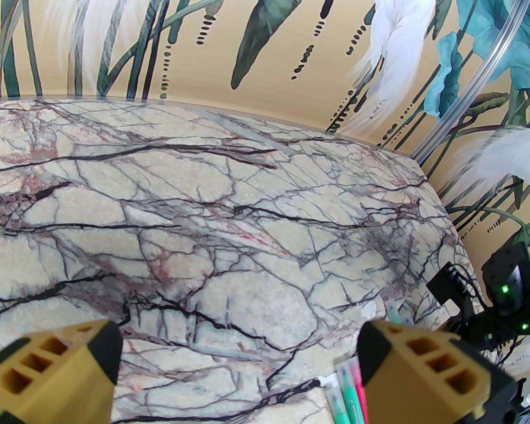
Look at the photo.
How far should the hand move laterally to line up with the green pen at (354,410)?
Right by 13.2 cm.
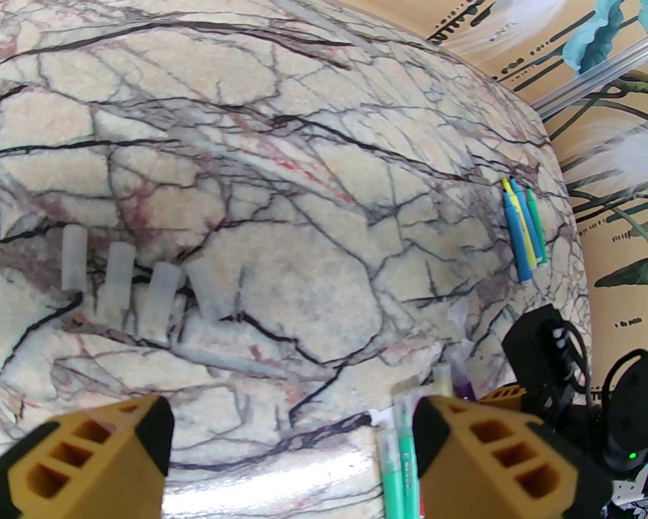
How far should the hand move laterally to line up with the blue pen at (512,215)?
Right by 28.3 cm.
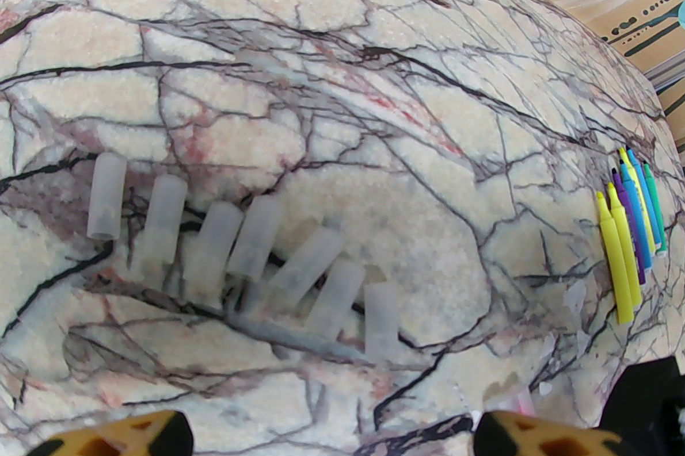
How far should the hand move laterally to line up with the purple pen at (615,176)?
Right by 29.1 cm.
